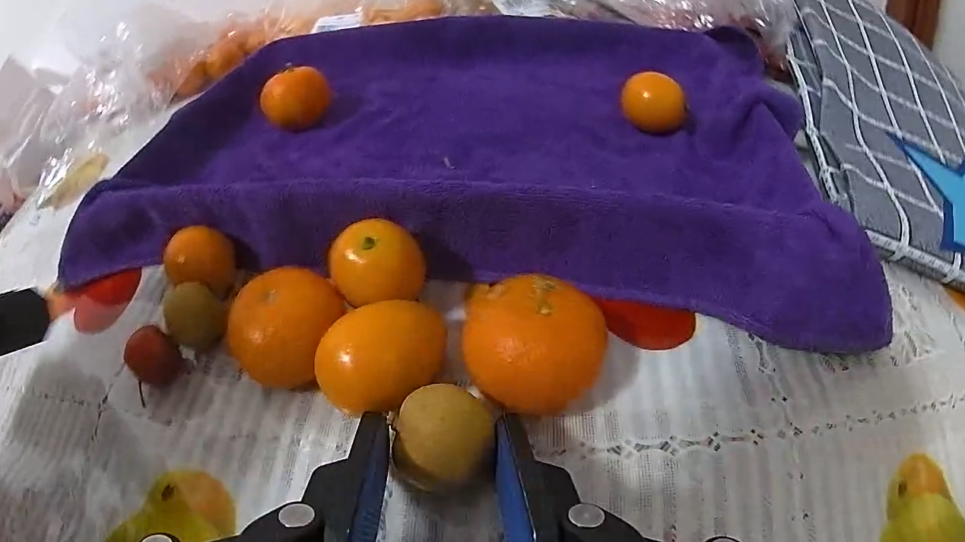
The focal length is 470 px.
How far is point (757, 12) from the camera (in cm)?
23.0
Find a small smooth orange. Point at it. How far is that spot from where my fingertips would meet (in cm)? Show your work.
Where the fingertips would meet: pixel (444, 436), depth ≈ 12.9 cm
Small smooth orange: pixel (383, 351), depth ≈ 12.3 cm
Forward = object depth − fingertip depth = 12.3 − 12.9 = -0.6 cm
Right of the fingertips ≈ -1.6 cm
Down from the fingertips ≈ -2.5 cm
Straight-line distance = √(forward² + right² + down²) = √((-0.6)² + (-1.6)² + (-2.5)²) = 3.0 cm
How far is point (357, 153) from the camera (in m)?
0.23
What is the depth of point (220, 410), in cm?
14.7
